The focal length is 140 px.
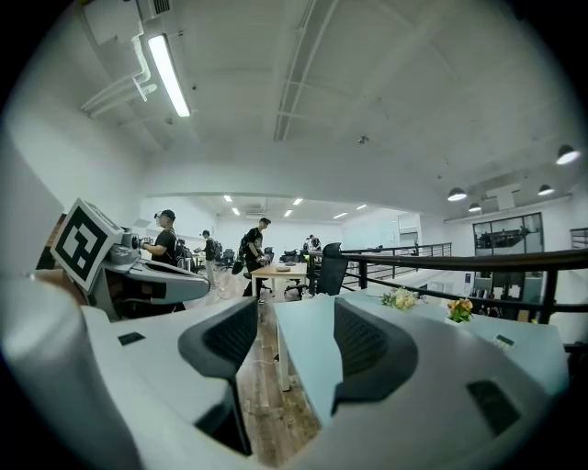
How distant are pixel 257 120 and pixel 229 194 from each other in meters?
1.500

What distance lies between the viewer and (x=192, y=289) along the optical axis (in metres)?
0.138

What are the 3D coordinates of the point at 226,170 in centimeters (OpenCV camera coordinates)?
(-132.4, -120.0, 240.2)

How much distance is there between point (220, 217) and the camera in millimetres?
5532

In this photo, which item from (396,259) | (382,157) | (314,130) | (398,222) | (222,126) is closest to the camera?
(396,259)

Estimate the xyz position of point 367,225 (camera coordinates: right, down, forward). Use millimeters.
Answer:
(2964, -278, 5320)

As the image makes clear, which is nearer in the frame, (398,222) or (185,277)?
(185,277)

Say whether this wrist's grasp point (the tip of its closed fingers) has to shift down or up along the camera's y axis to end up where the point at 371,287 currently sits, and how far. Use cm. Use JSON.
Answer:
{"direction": "down", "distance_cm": 39.9}

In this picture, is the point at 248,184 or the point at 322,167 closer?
the point at 248,184

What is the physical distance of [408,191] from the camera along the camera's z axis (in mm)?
3356

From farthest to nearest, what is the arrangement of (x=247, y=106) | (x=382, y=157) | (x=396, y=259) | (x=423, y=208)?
(x=423, y=208) > (x=382, y=157) > (x=247, y=106) > (x=396, y=259)

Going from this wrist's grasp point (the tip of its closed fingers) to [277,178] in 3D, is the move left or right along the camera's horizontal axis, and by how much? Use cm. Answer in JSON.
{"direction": "left", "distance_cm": 34.2}

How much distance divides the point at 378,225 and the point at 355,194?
110.28 inches

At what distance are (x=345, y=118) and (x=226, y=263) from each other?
6.258 metres

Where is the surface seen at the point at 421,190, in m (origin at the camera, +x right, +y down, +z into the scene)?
(4.069, -1.343, 3.454)

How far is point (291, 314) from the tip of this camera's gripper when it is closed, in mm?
672

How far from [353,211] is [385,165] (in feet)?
7.887

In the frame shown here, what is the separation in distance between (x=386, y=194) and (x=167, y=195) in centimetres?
510.5

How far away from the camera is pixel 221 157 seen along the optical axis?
7.850 feet

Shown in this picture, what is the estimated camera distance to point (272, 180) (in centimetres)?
258.3

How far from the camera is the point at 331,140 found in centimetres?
281.2

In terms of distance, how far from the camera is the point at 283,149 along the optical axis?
265.2 cm

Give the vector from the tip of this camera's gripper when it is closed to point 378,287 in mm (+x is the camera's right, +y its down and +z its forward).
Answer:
(674, 394, 865)

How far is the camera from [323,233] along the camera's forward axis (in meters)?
5.656

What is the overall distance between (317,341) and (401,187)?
442.4 centimetres

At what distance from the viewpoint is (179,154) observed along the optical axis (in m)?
2.199

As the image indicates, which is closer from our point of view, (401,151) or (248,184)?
(248,184)
